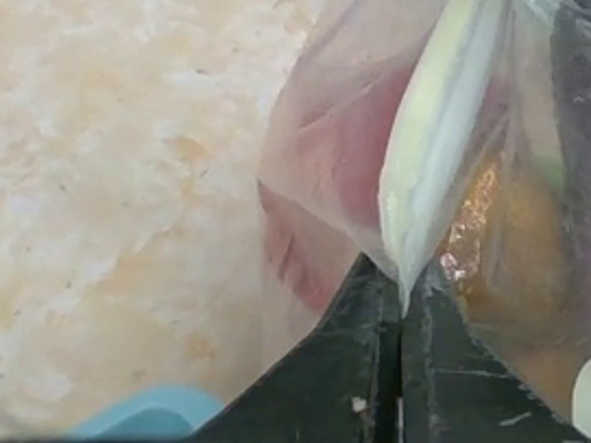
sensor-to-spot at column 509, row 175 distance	18 cm
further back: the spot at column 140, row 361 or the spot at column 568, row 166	The spot at column 140, row 361
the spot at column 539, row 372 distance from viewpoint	17 cm
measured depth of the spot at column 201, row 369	37 cm
